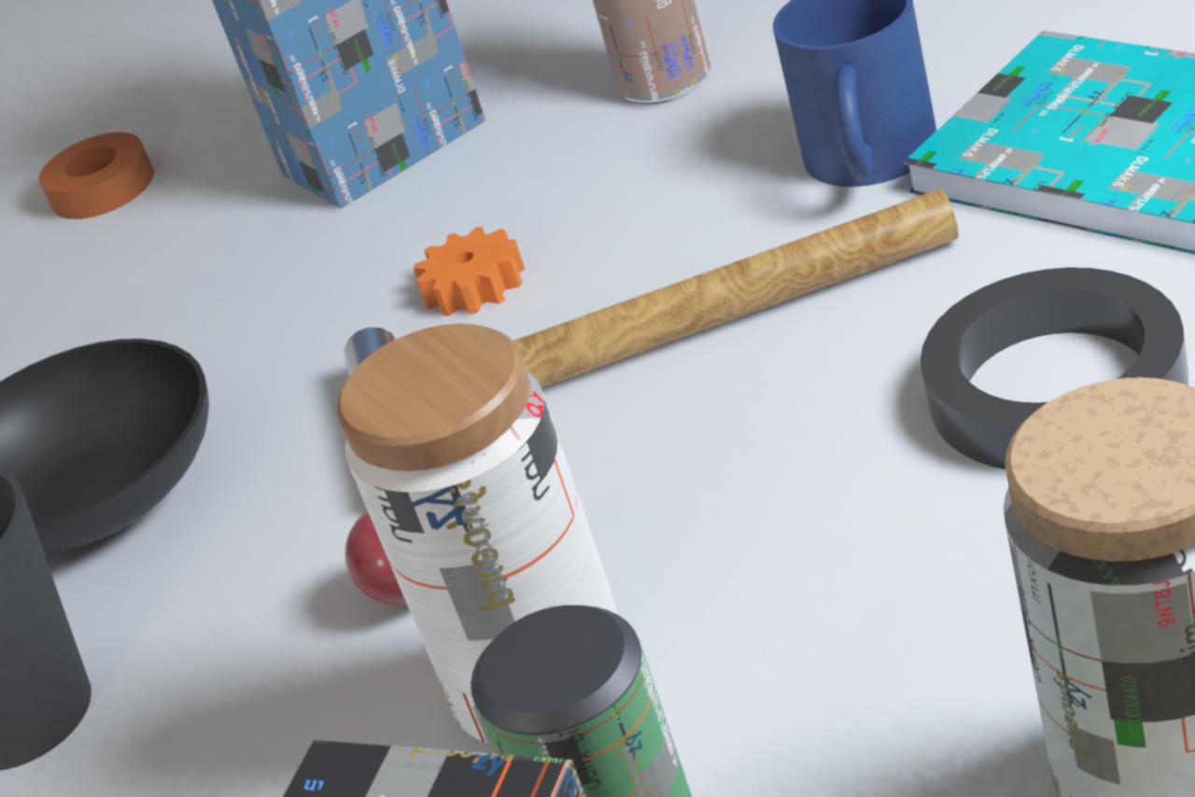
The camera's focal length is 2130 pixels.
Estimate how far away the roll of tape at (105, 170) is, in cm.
122.3
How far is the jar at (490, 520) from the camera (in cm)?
75.2
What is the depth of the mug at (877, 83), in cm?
102.7
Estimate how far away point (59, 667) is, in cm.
85.7
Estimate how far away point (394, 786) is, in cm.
53.2
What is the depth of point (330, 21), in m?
1.11
